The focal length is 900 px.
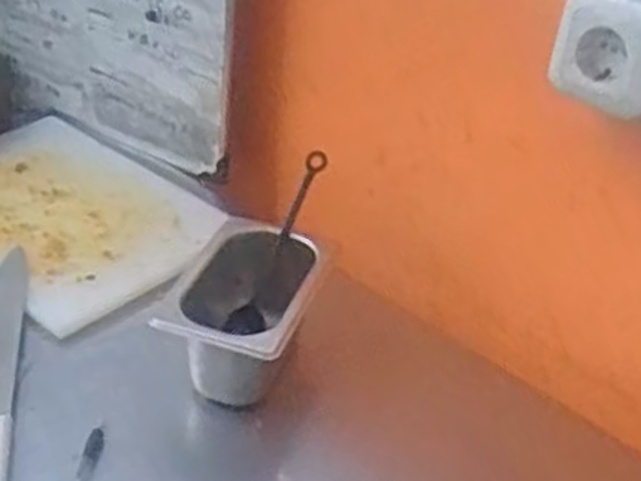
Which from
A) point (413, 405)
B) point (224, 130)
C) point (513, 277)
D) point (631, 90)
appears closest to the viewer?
point (631, 90)

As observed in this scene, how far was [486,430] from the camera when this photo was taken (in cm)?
74.3

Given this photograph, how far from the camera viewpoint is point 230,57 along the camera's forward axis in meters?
0.992

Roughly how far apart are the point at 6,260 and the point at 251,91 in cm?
33.2

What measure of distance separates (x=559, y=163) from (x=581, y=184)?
0.093ft

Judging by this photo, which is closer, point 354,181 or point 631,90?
point 631,90

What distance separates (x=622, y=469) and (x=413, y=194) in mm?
349

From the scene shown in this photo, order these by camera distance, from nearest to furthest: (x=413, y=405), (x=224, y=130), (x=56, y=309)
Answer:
(x=413, y=405) → (x=56, y=309) → (x=224, y=130)

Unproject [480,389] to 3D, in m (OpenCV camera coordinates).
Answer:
(0.135, 0.126, 0.773)

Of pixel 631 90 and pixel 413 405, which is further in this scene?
pixel 413 405

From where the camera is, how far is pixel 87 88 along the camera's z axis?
44.04 inches

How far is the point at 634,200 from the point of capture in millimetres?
801

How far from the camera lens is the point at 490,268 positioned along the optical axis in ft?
3.042

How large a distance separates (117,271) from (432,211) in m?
0.330

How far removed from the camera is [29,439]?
69.9cm

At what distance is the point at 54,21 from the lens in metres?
1.099

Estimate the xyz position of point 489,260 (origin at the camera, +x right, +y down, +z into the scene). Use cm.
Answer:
(16.8, 2.1, 92.6)

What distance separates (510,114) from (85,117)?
543 millimetres

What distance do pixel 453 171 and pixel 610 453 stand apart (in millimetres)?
311

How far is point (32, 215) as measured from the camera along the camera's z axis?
0.944m

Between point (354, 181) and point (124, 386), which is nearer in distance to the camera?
point (124, 386)

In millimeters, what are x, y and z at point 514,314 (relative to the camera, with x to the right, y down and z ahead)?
(192, 75, 918)

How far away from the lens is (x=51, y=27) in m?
1.110
